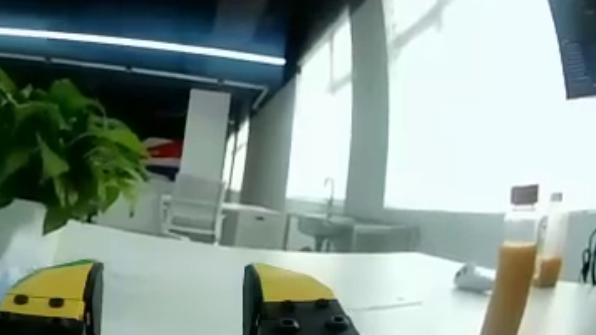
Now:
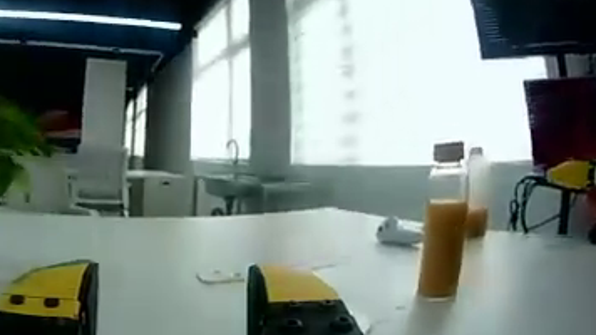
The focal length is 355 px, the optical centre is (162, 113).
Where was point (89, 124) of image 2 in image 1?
[189, 154]
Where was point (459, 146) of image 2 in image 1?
[534, 189]
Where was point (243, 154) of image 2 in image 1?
[339, 195]
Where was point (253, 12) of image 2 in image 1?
[355, 49]
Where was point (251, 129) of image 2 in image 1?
[348, 169]
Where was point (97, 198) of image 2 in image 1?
[191, 226]
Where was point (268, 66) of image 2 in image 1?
[367, 104]
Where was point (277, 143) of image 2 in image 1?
[371, 184]
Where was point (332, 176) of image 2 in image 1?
[421, 221]
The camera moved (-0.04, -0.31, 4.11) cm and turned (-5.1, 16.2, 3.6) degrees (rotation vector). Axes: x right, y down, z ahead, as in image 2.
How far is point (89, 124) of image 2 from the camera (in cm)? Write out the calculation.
Same point in image 1: (189, 154)
Lens distortion: small
Corrected for the turn = (189, 154) rotated by (5.1, -16.2, -3.6) degrees = (89, 124)
Disparity in x = 89 - 89 = 0 px, too small to triangulate
Estimated depth ≈ 477.0 cm
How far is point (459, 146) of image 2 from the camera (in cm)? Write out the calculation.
Same point in image 1: (534, 189)
Lens distortion: too large to triangulate
Estimated depth ≈ 34.7 cm
